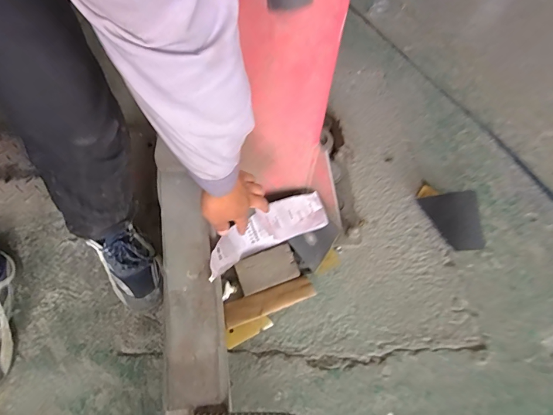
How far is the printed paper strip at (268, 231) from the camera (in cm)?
73.6
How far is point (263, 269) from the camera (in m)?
0.744
